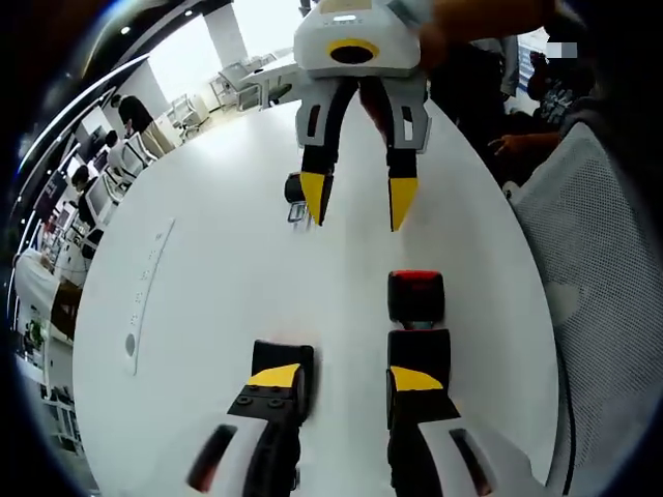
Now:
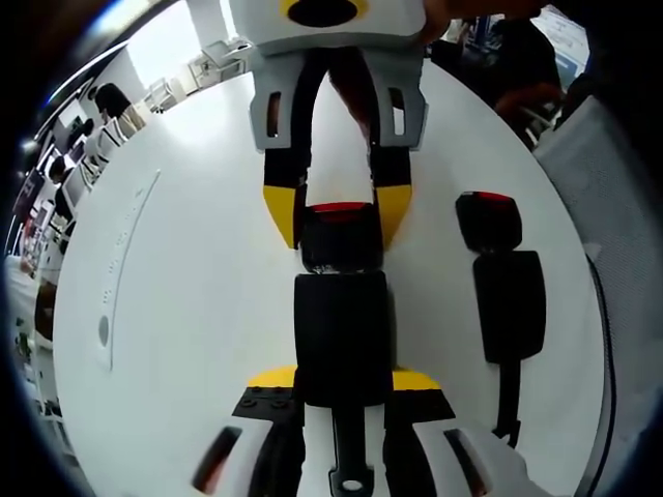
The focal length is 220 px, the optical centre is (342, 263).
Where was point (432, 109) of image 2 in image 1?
hidden
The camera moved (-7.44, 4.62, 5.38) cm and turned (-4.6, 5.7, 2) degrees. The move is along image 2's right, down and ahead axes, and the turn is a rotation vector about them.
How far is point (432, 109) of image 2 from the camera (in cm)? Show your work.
In image 1: hidden, so can't triangulate
Estimated depth ~ 23.8 cm
